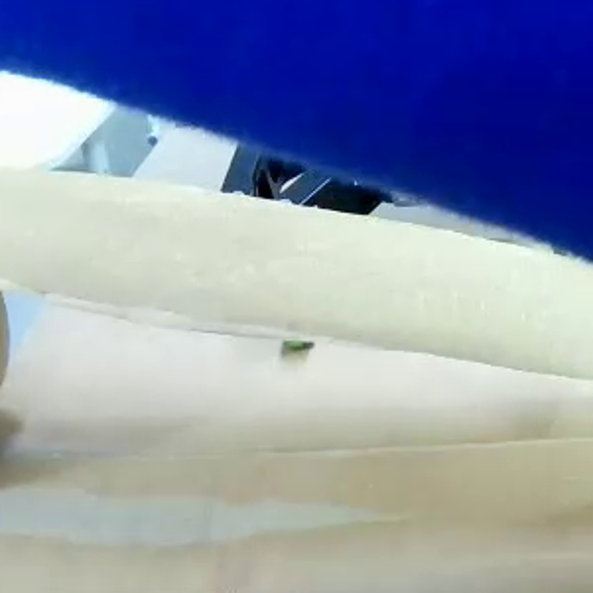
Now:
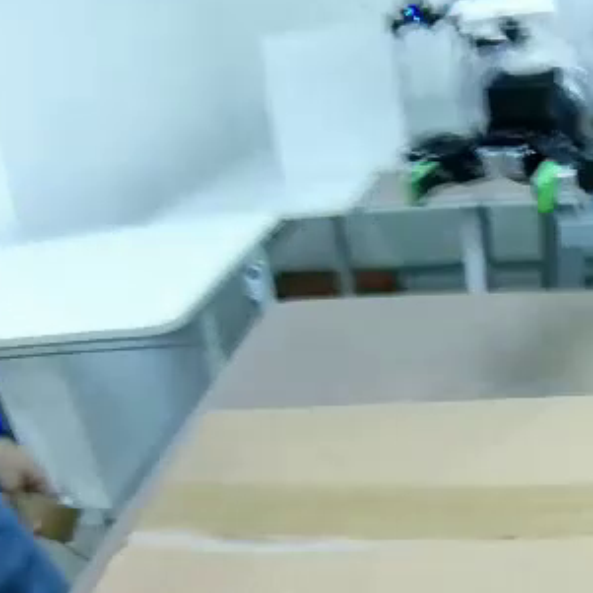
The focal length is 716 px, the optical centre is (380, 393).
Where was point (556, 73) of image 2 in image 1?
out of view
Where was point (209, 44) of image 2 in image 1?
out of view
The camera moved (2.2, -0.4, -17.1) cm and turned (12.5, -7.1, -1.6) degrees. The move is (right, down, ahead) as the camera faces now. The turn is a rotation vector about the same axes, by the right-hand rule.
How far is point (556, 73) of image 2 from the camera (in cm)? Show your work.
Match in image 1: out of view, so can't triangulate
Depth ~ 52.5 cm
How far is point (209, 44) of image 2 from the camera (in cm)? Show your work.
Match in image 1: out of view, so can't triangulate
Depth ~ 251.2 cm
